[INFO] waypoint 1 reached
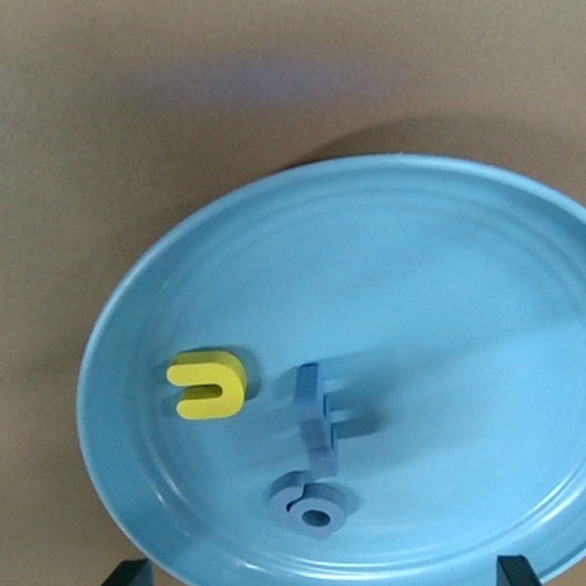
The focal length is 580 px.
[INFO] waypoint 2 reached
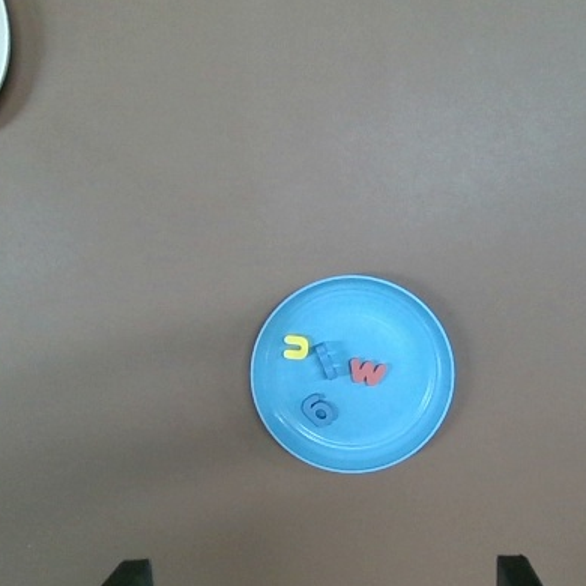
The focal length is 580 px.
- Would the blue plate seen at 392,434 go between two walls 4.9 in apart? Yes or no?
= No
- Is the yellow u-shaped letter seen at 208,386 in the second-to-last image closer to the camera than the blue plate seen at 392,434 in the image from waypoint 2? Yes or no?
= Yes
